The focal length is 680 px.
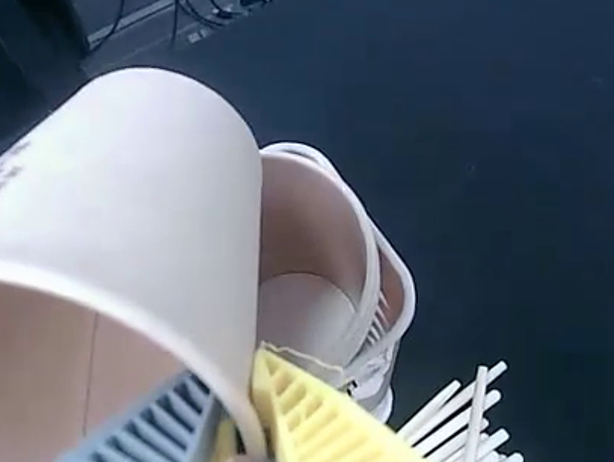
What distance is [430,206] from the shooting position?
1.253 feet

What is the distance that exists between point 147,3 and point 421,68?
41.72 inches

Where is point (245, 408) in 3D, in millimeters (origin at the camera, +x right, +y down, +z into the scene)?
(-10, 29, 110)

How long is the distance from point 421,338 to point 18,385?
0.769 feet

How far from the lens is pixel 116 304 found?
0.096 metres

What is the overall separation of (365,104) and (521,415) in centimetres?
19.4

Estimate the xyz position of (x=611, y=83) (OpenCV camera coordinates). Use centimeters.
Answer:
(17.4, -8.4, 40.4)

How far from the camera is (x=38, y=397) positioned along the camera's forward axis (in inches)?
6.20

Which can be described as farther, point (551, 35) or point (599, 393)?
point (551, 35)

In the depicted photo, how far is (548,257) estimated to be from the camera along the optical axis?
1.197 ft

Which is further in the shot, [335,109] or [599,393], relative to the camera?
[335,109]

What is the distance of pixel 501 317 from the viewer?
35.4 centimetres

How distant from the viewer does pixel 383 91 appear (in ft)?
1.363

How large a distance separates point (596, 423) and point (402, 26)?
0.832 feet

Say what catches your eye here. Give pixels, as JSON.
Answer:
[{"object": "tilted tan paper cup", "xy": [67, 255]}]

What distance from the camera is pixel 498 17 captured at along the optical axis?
1.409 feet

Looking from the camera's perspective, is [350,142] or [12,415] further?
[350,142]

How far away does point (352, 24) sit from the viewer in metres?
0.437
